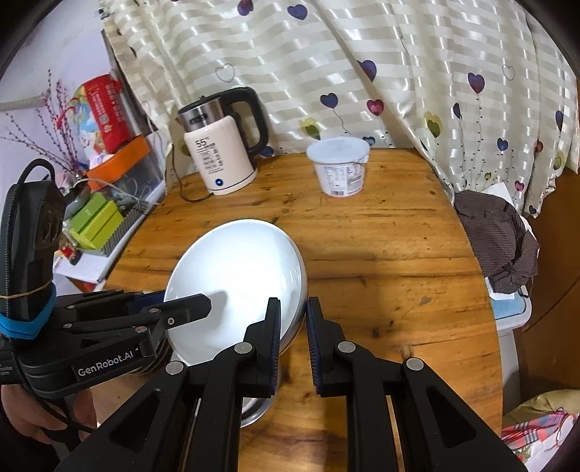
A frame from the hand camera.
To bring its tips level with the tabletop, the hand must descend 139 mm.
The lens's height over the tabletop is 256 mm.
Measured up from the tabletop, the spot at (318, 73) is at 218 mm.
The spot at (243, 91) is 221 mm above the tabletop.
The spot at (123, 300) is 157 mm above the tabletop.
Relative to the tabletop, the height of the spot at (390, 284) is 0 mm.
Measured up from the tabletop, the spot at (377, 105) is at 113 mm.
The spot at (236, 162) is 67 mm above the tabletop.
